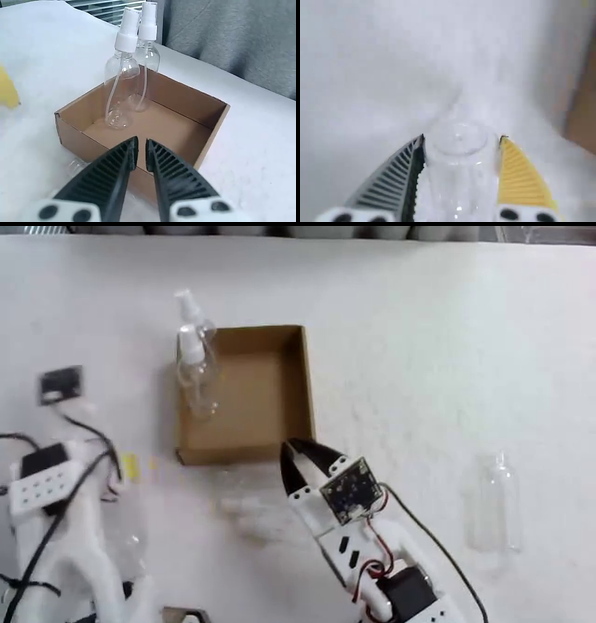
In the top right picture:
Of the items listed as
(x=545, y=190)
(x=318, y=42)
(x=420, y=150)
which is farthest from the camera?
(x=318, y=42)

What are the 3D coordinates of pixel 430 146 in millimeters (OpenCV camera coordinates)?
(-11, 20, 121)

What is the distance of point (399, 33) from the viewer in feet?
0.54

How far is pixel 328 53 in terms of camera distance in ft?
0.54

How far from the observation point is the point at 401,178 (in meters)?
0.10

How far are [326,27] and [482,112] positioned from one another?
0.14 meters

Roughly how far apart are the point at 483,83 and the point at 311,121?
146 mm

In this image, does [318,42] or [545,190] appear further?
[318,42]

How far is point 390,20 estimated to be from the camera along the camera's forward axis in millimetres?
161

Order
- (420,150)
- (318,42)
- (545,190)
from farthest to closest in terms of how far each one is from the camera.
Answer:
(318,42) > (420,150) > (545,190)

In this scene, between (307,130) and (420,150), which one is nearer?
(420,150)

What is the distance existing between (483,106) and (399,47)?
83 millimetres

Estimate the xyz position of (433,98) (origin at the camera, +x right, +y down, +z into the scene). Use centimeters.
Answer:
(-1.3, -1.1, 17.2)

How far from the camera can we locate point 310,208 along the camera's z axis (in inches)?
7.50

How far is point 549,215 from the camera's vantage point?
74mm

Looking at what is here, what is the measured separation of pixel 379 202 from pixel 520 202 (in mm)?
56

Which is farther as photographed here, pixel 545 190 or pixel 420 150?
pixel 420 150

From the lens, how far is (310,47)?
163mm

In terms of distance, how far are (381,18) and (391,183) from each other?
0.415 feet

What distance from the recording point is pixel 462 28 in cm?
16.4

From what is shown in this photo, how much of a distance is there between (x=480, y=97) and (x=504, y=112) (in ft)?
0.08

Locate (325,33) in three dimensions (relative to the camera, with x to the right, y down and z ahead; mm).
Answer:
(-95, -60, 162)

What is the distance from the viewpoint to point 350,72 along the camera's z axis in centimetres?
16.7
